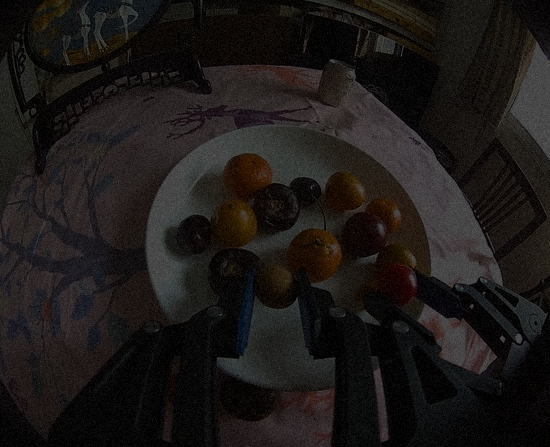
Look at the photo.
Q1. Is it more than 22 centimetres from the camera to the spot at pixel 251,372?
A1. No.

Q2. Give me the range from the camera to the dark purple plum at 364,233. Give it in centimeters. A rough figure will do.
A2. 16

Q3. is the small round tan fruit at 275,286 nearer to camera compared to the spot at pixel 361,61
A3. Yes.

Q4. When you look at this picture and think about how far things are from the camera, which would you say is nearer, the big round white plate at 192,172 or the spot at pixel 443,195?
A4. big round white plate at 192,172

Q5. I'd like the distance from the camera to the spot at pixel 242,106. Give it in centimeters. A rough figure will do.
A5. 32

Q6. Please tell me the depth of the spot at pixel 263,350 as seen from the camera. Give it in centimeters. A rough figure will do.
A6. 13

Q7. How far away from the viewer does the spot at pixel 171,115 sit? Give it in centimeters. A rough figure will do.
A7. 28

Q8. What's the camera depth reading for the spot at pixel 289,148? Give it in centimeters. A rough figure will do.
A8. 23

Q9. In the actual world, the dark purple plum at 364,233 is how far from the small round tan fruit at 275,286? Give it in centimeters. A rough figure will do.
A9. 9

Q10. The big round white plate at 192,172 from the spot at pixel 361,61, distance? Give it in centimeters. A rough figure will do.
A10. 258

